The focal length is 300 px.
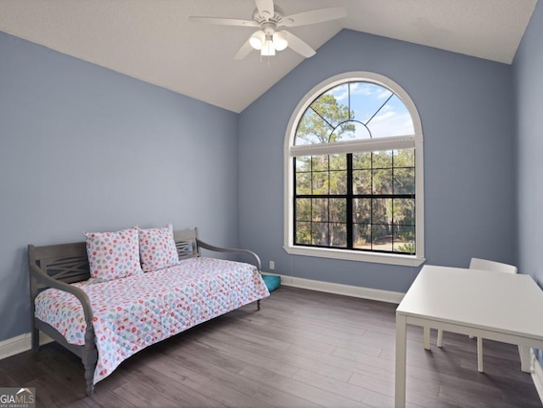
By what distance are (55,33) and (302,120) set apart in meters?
2.88

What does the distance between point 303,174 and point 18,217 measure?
3.19 meters

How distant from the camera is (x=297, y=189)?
4.39 m

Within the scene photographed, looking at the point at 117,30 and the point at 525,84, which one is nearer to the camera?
the point at 525,84

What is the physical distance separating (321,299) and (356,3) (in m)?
3.29

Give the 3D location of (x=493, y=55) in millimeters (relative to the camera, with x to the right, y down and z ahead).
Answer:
(2153, -1431, 2817)

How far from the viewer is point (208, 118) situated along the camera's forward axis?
4.27 m

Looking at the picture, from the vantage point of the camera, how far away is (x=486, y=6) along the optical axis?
7.17 feet

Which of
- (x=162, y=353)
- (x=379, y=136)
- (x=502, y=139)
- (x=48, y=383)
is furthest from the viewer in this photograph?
(x=379, y=136)

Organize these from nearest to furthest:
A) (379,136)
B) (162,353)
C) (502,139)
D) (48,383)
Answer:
(48,383), (162,353), (502,139), (379,136)

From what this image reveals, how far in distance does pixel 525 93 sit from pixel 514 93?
1.56ft

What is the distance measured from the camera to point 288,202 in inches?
169

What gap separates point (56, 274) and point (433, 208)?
3.80 m

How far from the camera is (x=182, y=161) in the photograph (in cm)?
391

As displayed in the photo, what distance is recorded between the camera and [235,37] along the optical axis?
131 inches

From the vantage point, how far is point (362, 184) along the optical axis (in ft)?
12.6

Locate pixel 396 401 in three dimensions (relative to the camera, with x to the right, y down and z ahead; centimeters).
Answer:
(57, 90, 134)

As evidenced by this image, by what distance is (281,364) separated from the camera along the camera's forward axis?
2.22 m

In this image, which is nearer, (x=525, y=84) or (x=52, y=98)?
(x=525, y=84)

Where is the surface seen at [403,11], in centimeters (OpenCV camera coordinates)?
(125, -182, 278)

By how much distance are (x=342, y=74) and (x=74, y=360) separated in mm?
4049

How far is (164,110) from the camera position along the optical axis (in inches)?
145

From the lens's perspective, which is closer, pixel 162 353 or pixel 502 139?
pixel 162 353
